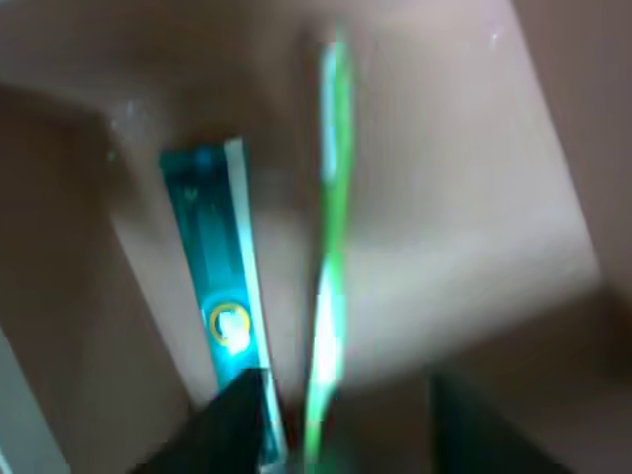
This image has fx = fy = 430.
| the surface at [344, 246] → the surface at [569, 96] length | 0.105 meters. |
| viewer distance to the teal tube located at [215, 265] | 0.162 meters. |
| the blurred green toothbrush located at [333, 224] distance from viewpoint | 0.174 meters. |
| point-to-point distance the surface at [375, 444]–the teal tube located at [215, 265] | 0.104 meters. |
